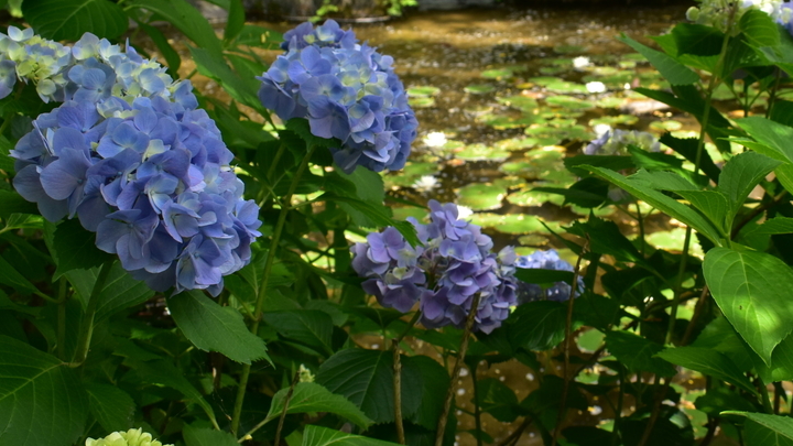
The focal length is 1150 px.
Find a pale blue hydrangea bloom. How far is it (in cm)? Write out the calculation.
Location: (125, 158)
Opposite edges: (1, 36), (236, 269)
Apparent span = sqrt((236 - 1)^2 + (269 - 36)^2) = 331 px
True span ≈ 24.4 cm
Distance from the camera = focal length * true span / apparent span = 1150 * 24.4 / 331 = 84.8 cm
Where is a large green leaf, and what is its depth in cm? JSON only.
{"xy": [3, 402], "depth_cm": 85.5}
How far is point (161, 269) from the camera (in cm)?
83.0
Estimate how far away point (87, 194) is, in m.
0.823
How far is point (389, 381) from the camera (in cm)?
120.4
